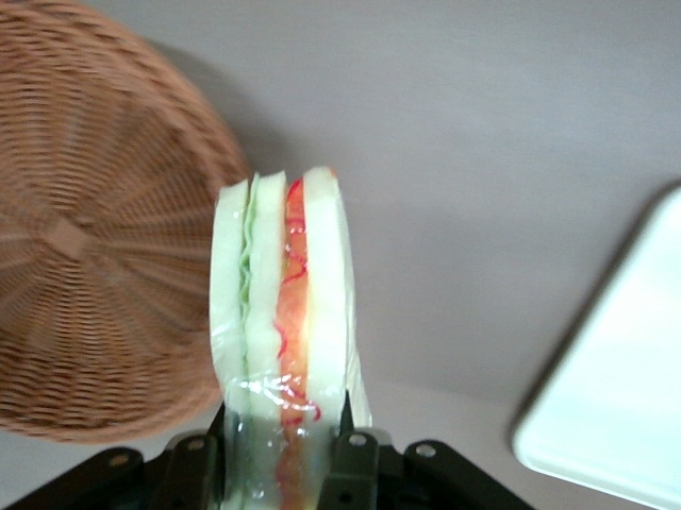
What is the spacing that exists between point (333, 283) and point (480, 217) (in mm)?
187

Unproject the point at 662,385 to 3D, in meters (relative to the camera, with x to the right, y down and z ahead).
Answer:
(0.254, 0.100, 0.327)

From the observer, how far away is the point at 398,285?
1.015ft

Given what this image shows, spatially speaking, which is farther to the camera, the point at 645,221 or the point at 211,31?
the point at 645,221

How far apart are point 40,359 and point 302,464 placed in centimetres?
28.8

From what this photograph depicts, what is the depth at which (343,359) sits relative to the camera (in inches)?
5.26

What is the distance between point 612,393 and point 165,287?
35.9 centimetres

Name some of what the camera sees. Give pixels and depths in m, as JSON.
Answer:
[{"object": "basket", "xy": [97, 256], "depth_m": 0.293}, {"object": "tray", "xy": [617, 394], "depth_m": 0.330}, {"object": "sandwich", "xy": [282, 320], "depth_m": 0.130}]

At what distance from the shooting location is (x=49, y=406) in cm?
30.3

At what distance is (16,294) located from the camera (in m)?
0.31

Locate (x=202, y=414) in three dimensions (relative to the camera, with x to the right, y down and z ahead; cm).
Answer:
(-12.0, 13.3, 35.2)

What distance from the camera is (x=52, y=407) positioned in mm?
302

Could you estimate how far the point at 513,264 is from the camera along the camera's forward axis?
0.30 metres

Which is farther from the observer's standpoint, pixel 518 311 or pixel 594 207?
pixel 518 311

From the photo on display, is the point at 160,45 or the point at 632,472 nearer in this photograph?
the point at 160,45

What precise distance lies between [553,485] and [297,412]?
1.145 ft

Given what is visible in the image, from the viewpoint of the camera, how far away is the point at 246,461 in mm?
128

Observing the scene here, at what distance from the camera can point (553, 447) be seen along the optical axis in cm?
34.8
